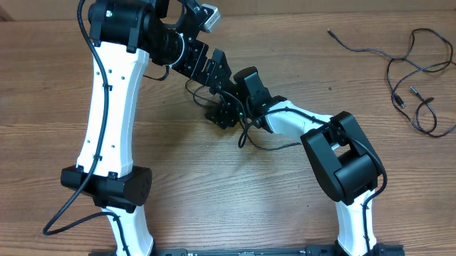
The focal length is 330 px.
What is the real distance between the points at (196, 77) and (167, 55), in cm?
6.4
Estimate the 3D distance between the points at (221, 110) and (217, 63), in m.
0.293
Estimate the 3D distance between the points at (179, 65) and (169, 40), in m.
0.055
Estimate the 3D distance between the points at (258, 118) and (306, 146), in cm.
20.9
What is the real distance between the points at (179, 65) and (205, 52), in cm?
5.1
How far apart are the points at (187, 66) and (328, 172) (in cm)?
29.6
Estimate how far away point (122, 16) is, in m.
0.419
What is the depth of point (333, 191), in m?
0.528
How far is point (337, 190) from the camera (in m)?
0.514
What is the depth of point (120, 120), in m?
0.434
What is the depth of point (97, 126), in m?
0.433
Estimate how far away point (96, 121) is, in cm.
43.3
